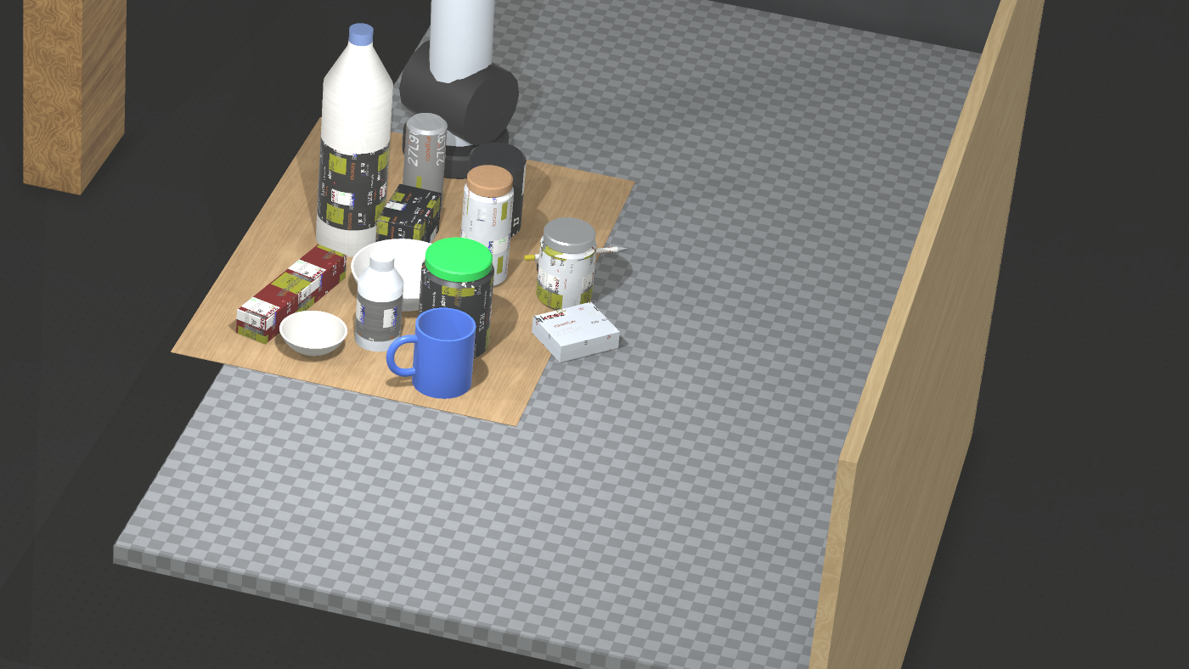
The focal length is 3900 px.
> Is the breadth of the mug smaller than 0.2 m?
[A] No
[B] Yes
B
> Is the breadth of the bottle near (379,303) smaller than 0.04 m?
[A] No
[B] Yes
A
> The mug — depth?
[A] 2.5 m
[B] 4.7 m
B
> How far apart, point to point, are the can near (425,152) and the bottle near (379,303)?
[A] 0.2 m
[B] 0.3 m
B
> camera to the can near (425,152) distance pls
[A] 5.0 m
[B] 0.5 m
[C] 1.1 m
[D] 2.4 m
A
